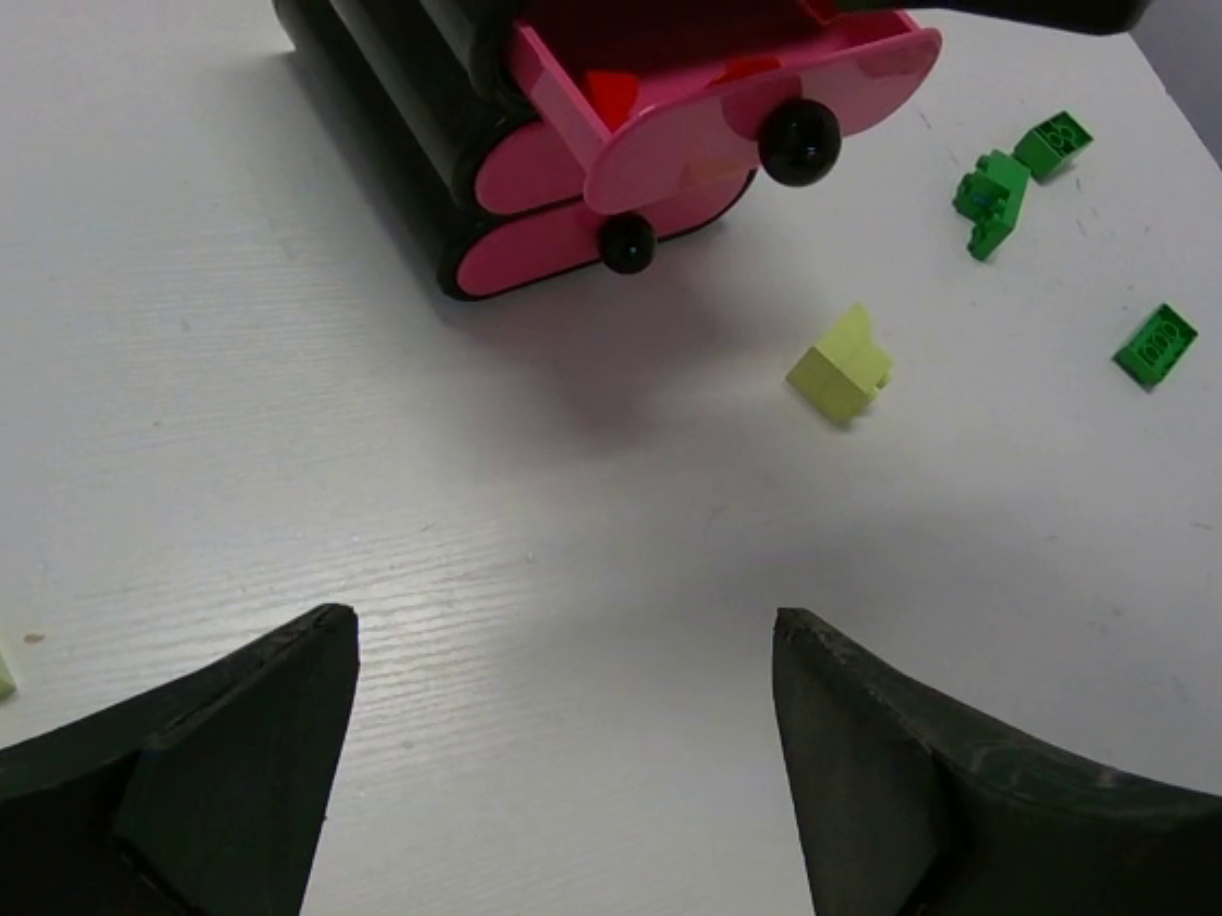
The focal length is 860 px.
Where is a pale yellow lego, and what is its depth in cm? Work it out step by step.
Pixel: (841, 374)
Opposite edges: (811, 403), (874, 340)
Size in pixels = √((874 - 811)² + (403 - 340)²) = 89 px
True size ≈ 4.6 cm
Depth = focal length × true size / size in pixels = 860 × 4.6 / 89 = 44.4 cm
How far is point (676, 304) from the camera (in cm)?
47.1
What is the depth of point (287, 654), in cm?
11.8
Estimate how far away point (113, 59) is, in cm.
43.7
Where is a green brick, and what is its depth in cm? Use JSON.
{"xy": [1151, 357], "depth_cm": 54.7}
